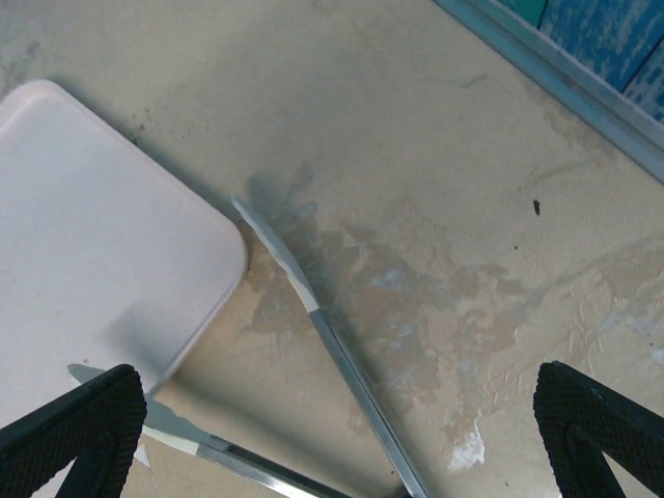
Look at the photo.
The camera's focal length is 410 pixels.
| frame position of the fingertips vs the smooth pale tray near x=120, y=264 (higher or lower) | lower |
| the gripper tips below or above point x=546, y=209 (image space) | below |
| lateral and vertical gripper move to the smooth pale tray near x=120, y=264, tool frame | 152 mm left / 69 mm down |
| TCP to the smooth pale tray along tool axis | 174 mm |
